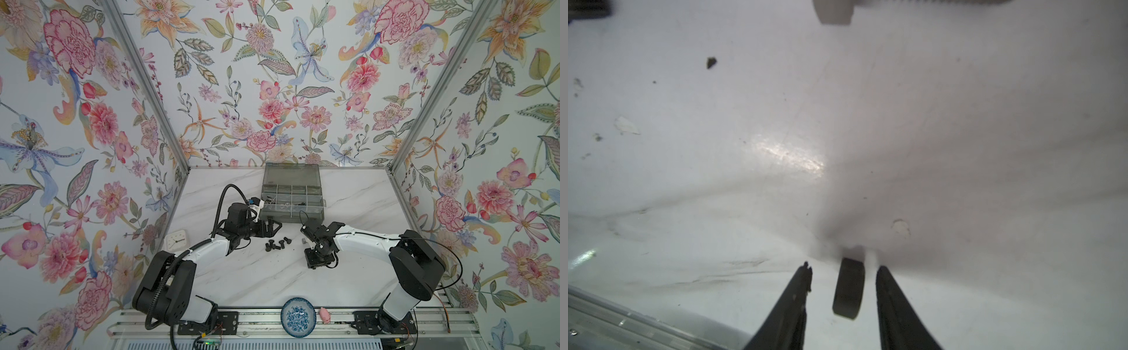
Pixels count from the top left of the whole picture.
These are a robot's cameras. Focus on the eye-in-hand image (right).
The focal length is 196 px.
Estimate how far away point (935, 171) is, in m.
0.076
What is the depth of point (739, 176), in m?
0.093
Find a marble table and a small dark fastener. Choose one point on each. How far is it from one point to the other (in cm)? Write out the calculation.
Marble table: at (961, 151), depth ≈ 7.1 cm
Small dark fastener: at (848, 291), depth ≈ 8.9 cm
Offset across the image ≈ 7.1 cm
Depth offset = 8.9 − 7.1 = 1.8 cm
Straight-line distance = √(offset across the image² + depth offset²) = √(7.1² + 1.8²) = 7.3 cm
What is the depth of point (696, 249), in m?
0.123
